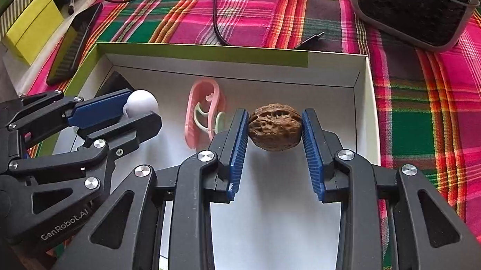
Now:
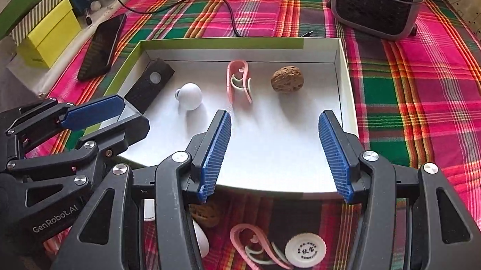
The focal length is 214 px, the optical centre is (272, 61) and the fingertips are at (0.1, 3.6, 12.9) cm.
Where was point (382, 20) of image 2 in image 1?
[422, 23]
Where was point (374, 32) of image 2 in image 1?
[410, 39]
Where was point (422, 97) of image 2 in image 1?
[464, 141]
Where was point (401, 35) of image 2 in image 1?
[446, 46]
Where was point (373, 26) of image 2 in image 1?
[408, 30]
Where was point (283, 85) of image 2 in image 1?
[268, 141]
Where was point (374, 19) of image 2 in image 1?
[410, 20]
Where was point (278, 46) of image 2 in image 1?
[270, 61]
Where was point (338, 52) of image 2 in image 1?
[361, 75]
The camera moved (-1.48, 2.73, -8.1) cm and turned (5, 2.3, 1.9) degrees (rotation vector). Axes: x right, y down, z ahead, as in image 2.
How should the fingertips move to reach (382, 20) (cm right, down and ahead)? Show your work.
Match in image 1: (422, 23)
Lens distortion: too large to triangulate
Estimated depth ≈ 23.2 cm
Right of the camera ≈ 13.3 cm
Down from the camera ≈ -5.0 cm
From the fingertips = (right, down, depth) − fingertips = (13.3, -5.0, 23.2) − (0.1, 3.6, 12.9) = (13.2, -8.6, 10.3) cm
Would closing now pinch that exact spot? no
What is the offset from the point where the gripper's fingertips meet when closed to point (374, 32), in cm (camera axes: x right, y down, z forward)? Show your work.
Match in image 1: (410, 39)
Lens distortion: too large to triangulate
Estimated depth ≈ 24.9 cm
Right of the camera ≈ 13.0 cm
Down from the camera ≈ -3.8 cm
From the fingertips = (right, down, depth) − fingertips = (13.0, -3.8, 24.9) − (0.1, 3.6, 12.9) = (12.9, -7.4, 12.0) cm
Would closing now pinch that exact spot? no
